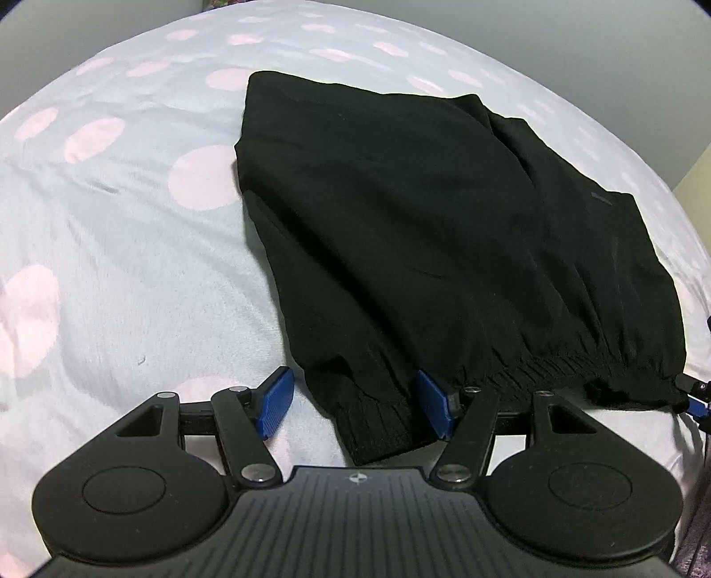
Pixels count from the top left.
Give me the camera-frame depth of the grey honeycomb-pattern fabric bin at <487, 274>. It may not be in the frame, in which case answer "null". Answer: null
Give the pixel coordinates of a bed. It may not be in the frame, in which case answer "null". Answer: <133, 249>
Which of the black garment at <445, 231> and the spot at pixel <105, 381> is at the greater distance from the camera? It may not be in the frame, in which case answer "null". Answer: The black garment at <445, 231>.
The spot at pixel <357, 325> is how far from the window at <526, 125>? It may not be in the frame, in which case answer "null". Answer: null
